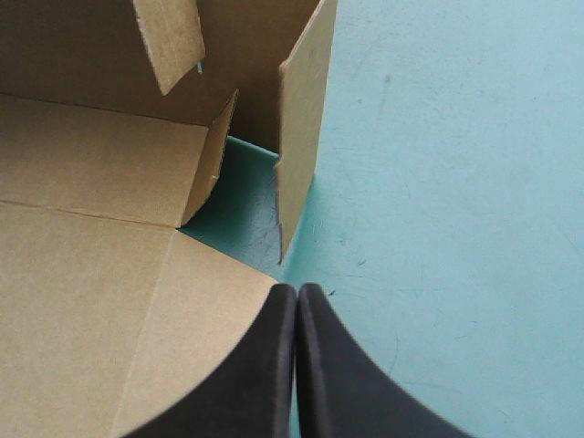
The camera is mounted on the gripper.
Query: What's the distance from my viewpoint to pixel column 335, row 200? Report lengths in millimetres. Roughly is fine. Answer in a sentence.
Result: Measured from the camera, pixel column 335, row 200 is 369 mm away.
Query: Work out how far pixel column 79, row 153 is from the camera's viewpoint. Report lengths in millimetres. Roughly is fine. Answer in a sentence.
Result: Pixel column 79, row 153 is at a depth of 380 mm.
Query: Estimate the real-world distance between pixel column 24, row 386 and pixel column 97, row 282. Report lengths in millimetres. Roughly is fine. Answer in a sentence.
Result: Measured point to point, pixel column 24, row 386 and pixel column 97, row 282 are 79 mm apart.
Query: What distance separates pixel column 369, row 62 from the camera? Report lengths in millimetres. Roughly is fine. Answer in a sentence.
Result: From the lens, pixel column 369, row 62 is about 435 mm away.
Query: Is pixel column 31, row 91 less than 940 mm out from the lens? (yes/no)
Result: Yes
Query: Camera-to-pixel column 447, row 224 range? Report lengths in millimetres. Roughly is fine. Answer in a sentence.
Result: In this image, the depth of pixel column 447, row 224 is roughly 357 mm.
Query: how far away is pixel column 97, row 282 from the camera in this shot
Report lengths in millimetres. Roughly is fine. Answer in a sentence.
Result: Measured from the camera, pixel column 97, row 282 is 338 mm away.
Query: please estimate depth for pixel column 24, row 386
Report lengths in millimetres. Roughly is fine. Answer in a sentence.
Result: The z-distance from the camera to pixel column 24, row 386 is 304 mm.
